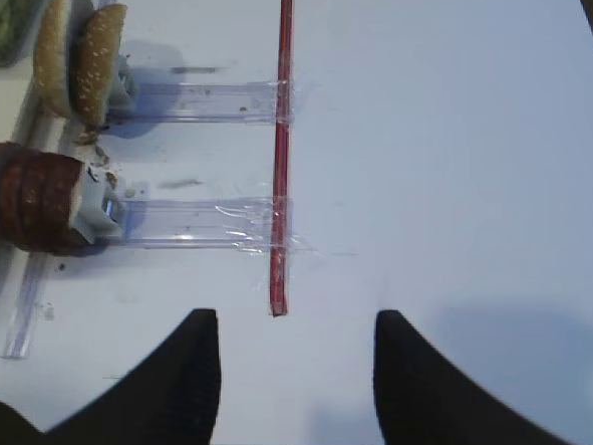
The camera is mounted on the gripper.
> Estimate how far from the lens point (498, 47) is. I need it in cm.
41.8cm
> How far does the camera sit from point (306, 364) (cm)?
30.7cm
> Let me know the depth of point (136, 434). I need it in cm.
8.3cm
